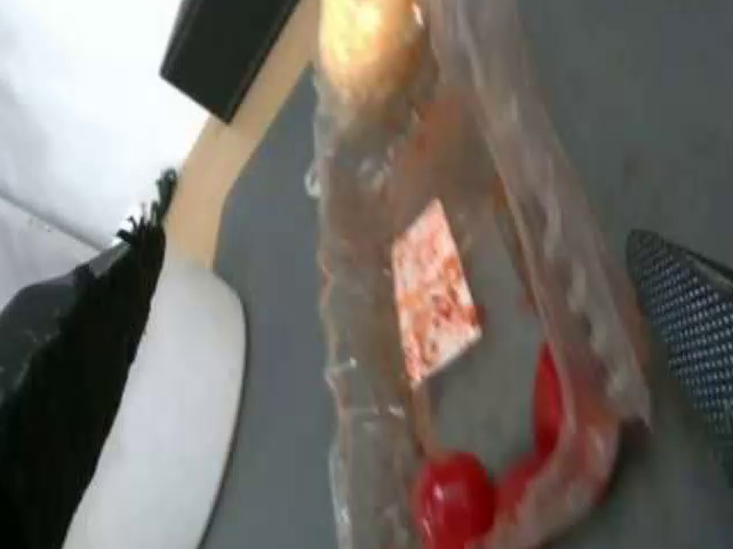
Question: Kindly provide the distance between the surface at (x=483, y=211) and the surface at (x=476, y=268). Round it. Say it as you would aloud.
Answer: two centimetres

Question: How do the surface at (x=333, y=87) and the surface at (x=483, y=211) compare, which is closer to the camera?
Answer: the surface at (x=483, y=211)

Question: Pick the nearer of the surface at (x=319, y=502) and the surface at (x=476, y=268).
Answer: the surface at (x=476, y=268)

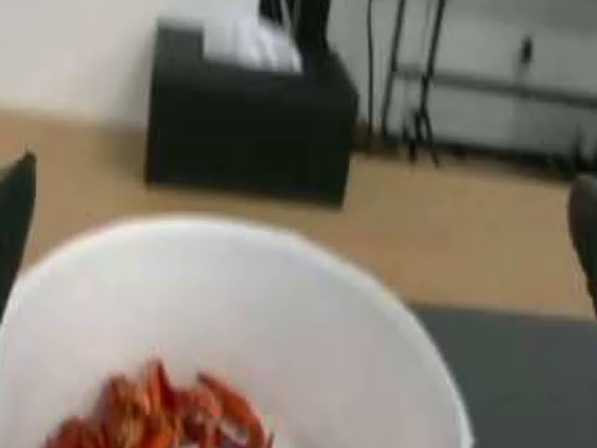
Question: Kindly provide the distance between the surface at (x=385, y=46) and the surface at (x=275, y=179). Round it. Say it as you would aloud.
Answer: two hundred fifty-four centimetres

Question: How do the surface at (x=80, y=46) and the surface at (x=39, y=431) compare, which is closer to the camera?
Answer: the surface at (x=39, y=431)

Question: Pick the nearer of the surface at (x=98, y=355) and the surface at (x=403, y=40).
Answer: the surface at (x=98, y=355)

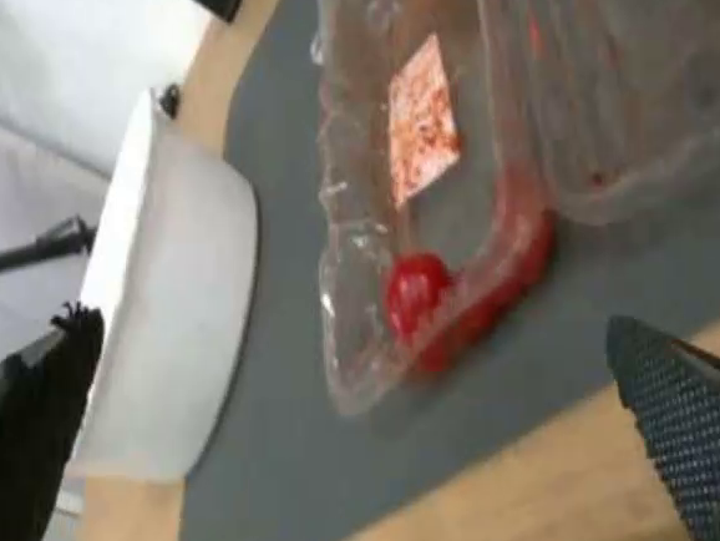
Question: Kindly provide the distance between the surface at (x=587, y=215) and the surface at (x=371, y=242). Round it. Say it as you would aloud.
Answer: ten centimetres

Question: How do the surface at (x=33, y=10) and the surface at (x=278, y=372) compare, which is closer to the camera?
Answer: the surface at (x=278, y=372)

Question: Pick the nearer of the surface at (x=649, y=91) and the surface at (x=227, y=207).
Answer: the surface at (x=649, y=91)

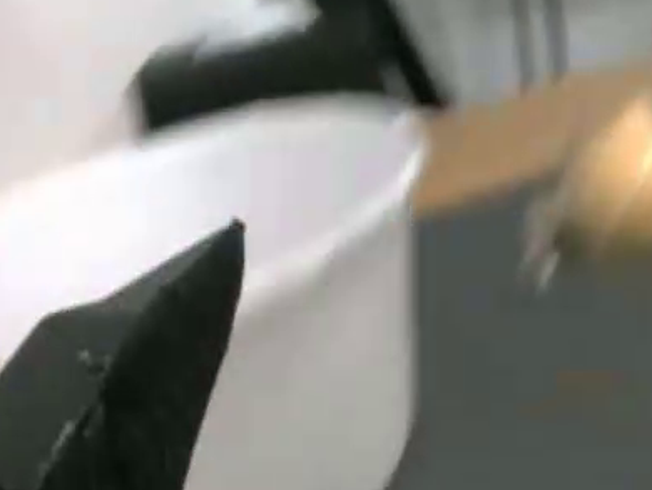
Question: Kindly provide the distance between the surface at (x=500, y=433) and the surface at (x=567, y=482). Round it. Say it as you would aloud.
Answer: four centimetres

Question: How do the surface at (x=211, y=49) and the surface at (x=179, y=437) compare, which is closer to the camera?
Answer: the surface at (x=179, y=437)

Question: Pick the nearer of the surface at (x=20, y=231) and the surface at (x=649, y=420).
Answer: the surface at (x=649, y=420)

